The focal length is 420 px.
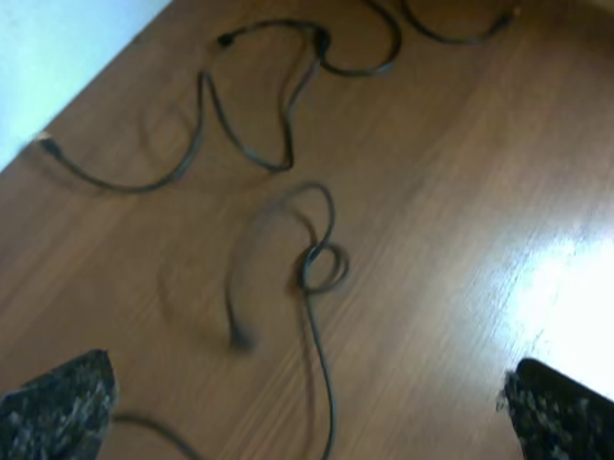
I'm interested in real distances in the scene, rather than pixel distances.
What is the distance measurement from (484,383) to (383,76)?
39.8 centimetres

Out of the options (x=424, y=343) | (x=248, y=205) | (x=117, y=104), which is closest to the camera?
(x=424, y=343)

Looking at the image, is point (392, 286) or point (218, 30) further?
point (218, 30)

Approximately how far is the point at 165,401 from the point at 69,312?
0.138 meters

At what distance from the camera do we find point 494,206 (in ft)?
1.623

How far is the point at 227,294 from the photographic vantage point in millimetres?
449

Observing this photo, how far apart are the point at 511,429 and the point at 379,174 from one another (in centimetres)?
31.0

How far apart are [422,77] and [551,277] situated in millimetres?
304

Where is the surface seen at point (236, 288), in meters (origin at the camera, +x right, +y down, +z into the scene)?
(-0.076, 0.063, 0.451)

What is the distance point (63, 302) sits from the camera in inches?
17.31

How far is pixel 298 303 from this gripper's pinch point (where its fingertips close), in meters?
0.355

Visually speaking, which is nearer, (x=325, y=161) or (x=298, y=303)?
(x=298, y=303)

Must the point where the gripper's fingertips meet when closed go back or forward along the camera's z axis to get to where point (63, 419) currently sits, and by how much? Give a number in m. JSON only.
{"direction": "back", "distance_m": 0.019}

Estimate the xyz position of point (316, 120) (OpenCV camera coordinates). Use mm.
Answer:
(12, -138, 526)

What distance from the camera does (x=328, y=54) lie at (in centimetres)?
56.2

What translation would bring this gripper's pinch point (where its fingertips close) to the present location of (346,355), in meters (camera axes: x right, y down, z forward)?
(0.039, 0.097, 0.335)

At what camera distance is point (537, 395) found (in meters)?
0.086

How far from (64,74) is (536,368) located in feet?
1.862

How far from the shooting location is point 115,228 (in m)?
0.469

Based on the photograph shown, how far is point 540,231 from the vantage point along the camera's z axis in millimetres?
486

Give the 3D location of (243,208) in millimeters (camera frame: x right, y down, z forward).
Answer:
(-72, -24, 482)

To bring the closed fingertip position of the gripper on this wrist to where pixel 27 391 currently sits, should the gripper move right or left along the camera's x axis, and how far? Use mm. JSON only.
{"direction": "left", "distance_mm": 50}

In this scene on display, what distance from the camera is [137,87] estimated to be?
1.746 ft

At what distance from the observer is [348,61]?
560 millimetres

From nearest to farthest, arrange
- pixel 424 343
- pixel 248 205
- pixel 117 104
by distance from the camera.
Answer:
1. pixel 424 343
2. pixel 248 205
3. pixel 117 104

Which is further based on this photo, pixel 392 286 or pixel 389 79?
pixel 389 79

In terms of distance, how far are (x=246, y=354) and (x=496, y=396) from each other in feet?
0.863
